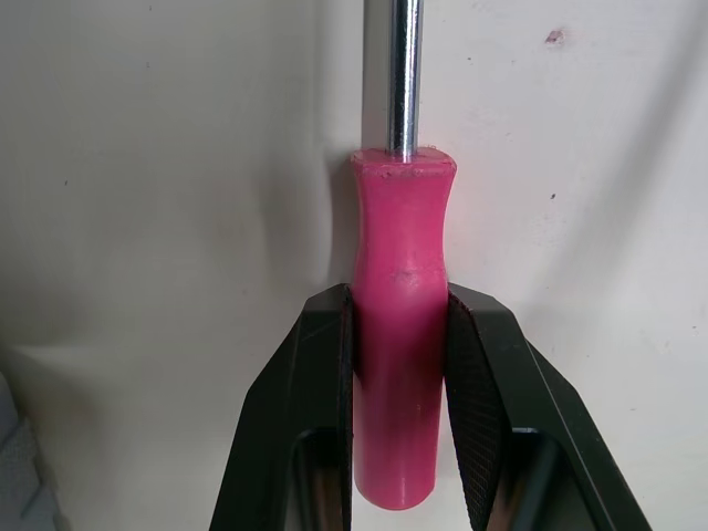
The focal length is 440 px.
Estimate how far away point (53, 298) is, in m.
0.097
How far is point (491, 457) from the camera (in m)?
0.064
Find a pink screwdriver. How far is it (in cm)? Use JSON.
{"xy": [404, 179], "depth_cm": 7.9}
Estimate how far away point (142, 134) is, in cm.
8.3
